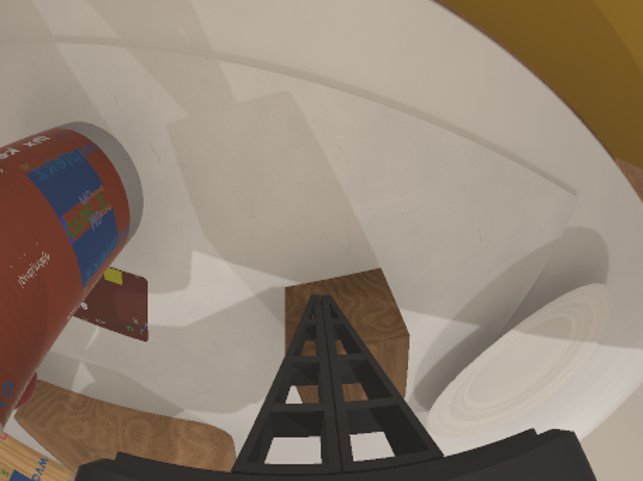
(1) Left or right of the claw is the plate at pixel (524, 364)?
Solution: right
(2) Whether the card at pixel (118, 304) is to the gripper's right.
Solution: no
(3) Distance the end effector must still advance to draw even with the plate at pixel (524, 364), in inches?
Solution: 1.0 inches
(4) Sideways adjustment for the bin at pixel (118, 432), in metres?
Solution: left by 0.161 metres
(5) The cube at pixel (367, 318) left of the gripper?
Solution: no
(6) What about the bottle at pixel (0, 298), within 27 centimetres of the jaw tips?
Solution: yes
